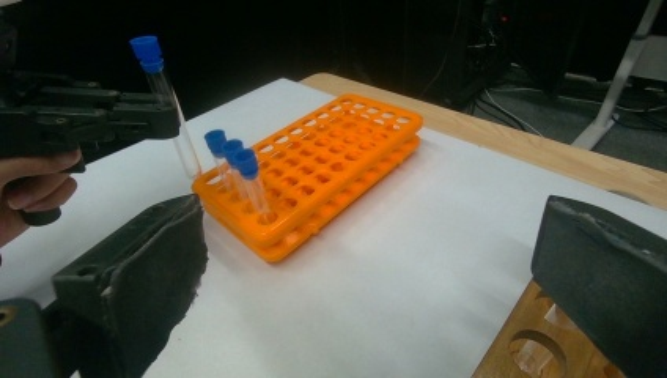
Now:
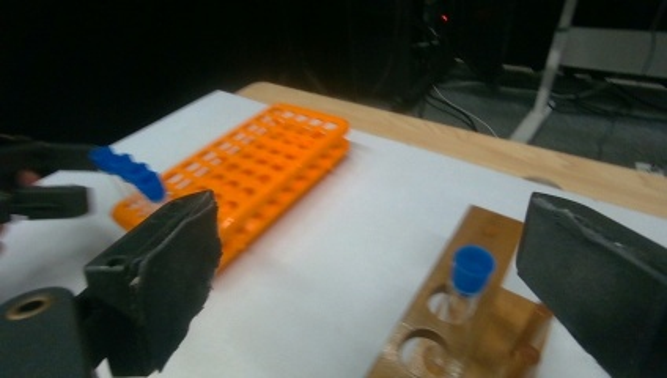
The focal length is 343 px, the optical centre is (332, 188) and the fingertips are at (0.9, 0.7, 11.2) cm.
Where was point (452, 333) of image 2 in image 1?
[563, 338]
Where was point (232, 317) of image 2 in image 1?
[305, 298]
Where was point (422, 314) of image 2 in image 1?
[529, 316]
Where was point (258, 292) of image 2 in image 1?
[330, 276]
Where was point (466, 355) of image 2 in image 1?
[583, 362]
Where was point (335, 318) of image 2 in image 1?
[409, 312]
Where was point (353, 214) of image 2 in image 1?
[424, 211]
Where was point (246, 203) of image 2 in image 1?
[320, 190]
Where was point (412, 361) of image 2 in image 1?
[521, 362]
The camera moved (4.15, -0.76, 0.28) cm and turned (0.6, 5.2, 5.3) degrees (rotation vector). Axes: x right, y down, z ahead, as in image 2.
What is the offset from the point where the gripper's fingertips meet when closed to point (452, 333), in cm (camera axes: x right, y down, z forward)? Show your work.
Same point in image 1: (563, 338)
Lens distortion: small
Without the rotation = (563, 338) rotated by (-0.6, -5.2, -5.3) degrees = (533, 314)
Shift in x = 533 - 452 = 81 px
Pixels from centre = 533 - 332 = 201 px
Depth = (focal length · move right - pixels from centre · move ahead) / shift = (343 · 4.15 - 201 · 0.28) / 81 = (1423.45 - 56.28) / 81 = 1367.17 / 81 = 16.9 cm
Right of the camera = (x - centre x) · depth / focal length = (452 - 332) · 16.9 / 343 = 5.9 cm
Down from the camera = (y - centre y) · depth / focal length = (333 - 188) · 16.9 / 343 = 7.1 cm
From the fingertips = (right, down, depth) - fingertips = (5.9, 7.1, 16.9) - (0.9, 0.7, 11.2) = (5.0, 6.4, 5.7) cm
Between the fingers? no
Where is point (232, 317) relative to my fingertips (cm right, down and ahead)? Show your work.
Same point in image 1: (305, 298)
Lens distortion: small
Without the rotation = (305, 298) rotated by (-0.6, -5.2, -5.3) degrees = (284, 307)
Shift in x = 284 - 232 = 52 px
Pixels from centre = 284 - 332 = -48 px
Depth = (focal length · move right - pixels from centre · move ahead) / shift = (343 · 4.15 - (-48) · 0.28) / 52 = (1423.45 - (-13.44)) / 52 = 1436.89 / 52 = 27.6 cm
Right of the camera = (x - centre x) · depth / focal length = (232 - 332) · 27.6 / 343 = -8.0 cm
Down from the camera = (y - centre y) · depth / focal length = (317 - 188) · 27.6 / 343 = 10.4 cm
From the fingertips = (right, down, depth) - fingertips = (-8.0, 10.4, 27.6) - (0.9, 0.7, 11.2) = (-8.9, 9.7, 16.4) cm
Between the fingers? no
